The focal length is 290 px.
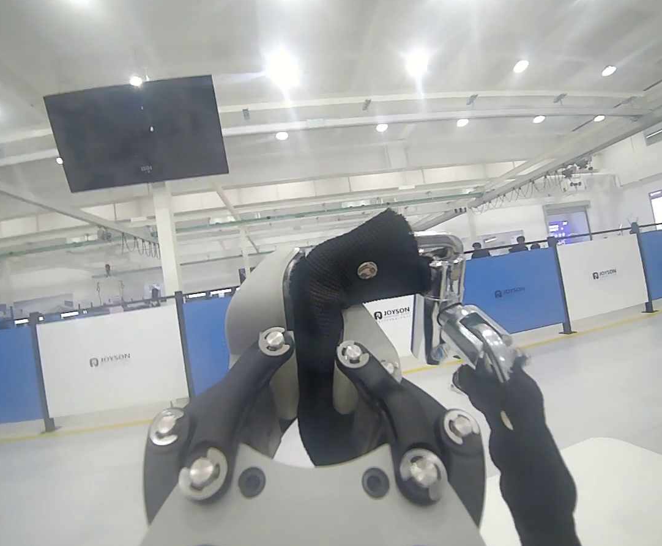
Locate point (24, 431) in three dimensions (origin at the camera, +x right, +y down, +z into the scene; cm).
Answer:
(-307.2, 158.9, 254.0)

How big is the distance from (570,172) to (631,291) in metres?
4.538

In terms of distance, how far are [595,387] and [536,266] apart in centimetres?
166.3

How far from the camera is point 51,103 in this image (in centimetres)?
235.4

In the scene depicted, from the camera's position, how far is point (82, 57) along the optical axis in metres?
4.197

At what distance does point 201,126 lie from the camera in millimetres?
2890

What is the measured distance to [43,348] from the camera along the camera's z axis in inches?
101.83

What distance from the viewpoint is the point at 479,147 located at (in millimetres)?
7232

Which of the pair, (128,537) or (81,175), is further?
(81,175)

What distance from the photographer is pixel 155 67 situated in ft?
15.554

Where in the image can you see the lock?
[445, 275]

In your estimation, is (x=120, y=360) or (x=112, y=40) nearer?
(x=120, y=360)

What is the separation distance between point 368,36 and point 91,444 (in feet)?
22.258

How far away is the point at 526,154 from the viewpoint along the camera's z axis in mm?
7471

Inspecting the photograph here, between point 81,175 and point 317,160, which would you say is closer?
point 81,175

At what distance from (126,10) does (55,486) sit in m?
5.776

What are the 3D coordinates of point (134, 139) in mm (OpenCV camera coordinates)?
(-1972, -1341, 2800)

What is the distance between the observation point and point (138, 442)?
2179 millimetres
